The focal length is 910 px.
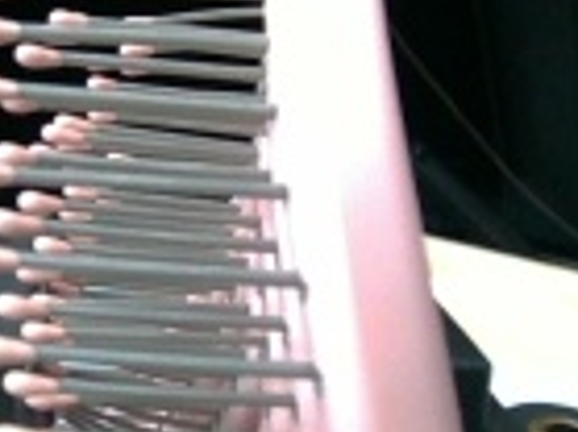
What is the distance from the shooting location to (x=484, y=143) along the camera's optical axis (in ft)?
4.830

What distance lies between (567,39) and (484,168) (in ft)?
0.780

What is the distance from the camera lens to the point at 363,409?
0.215 ft

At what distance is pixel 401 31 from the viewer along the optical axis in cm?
143.8

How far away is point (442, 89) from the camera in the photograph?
145.8 cm

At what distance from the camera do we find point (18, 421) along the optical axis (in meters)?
0.074

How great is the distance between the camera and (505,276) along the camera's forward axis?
532mm

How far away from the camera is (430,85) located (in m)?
1.449

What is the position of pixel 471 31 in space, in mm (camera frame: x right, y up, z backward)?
(253, 268, -1401)

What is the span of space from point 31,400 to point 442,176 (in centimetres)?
140.8

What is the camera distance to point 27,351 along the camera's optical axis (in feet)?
0.241

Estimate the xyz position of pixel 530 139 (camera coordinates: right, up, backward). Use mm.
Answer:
(344, 114, -1459)

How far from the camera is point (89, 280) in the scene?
0.079 m

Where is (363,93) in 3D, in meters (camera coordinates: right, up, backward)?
(0.005, 0.010, -0.073)
